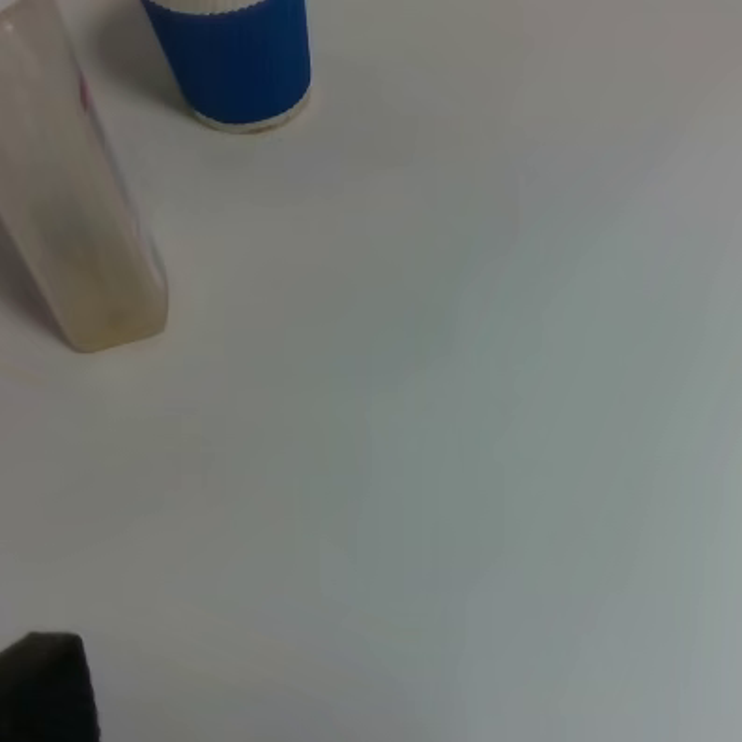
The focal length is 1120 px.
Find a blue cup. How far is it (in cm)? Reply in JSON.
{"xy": [234, 57], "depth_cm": 46.0}
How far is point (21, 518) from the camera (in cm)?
38.7
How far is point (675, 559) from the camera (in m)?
0.379
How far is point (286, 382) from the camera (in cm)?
42.3
